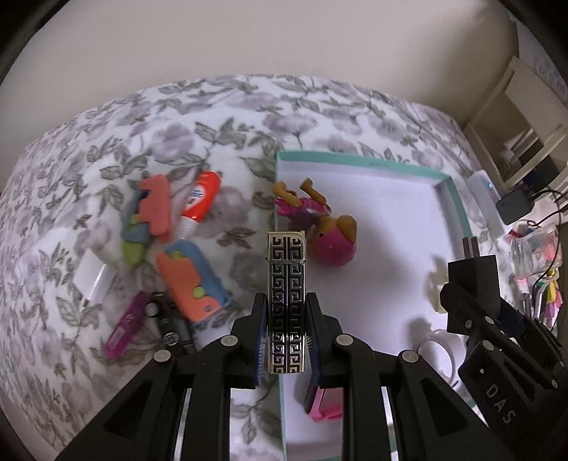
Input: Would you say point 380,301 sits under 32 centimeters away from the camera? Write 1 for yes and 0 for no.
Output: 1
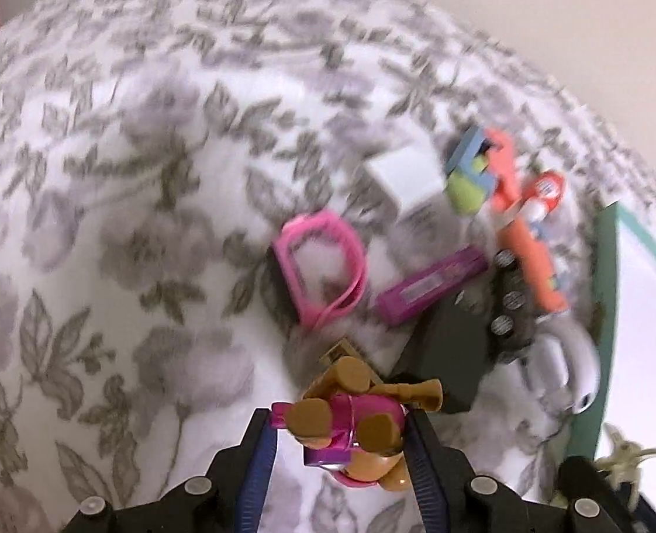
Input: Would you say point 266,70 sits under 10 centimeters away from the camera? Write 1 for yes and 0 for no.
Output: 0
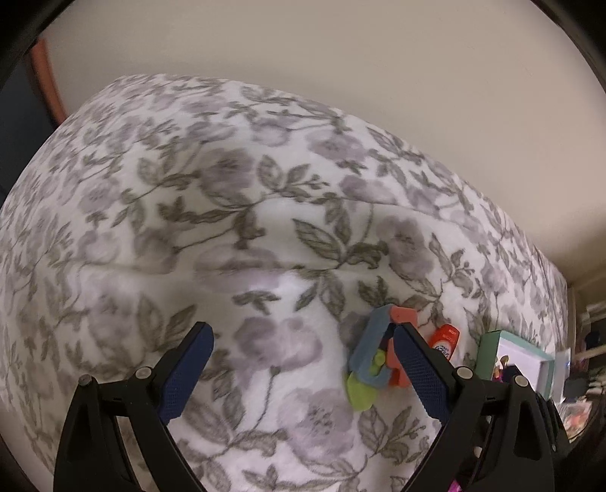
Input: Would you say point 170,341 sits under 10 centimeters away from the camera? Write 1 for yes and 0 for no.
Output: 0
